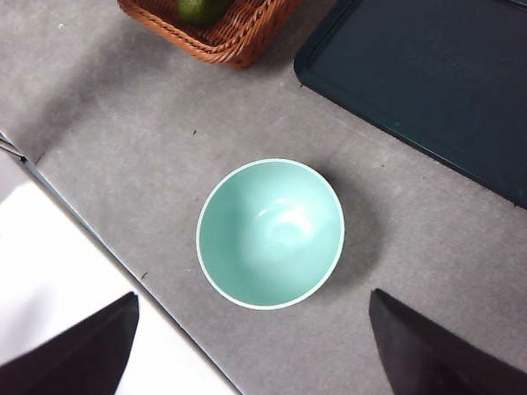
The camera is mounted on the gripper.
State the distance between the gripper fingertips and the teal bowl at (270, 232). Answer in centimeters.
Looks like 23.5 cm.

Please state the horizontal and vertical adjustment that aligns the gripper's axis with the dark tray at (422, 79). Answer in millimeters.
The sideways and vertical offset from the gripper's axis to the dark tray at (422, 79) is 150 mm to the right and 52 mm up.

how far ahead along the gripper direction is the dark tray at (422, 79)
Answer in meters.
About 0.267 m, forward only.

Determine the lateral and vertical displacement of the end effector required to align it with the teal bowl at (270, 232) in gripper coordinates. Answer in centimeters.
In gripper coordinates, pointing the fingers straight at the teal bowl at (270, 232) calls for a shift of 1.4 cm to the right and 7.8 cm down.

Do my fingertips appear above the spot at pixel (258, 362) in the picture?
Yes.

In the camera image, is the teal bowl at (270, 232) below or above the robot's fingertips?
In the camera image, the teal bowl at (270, 232) is above the robot's fingertips.

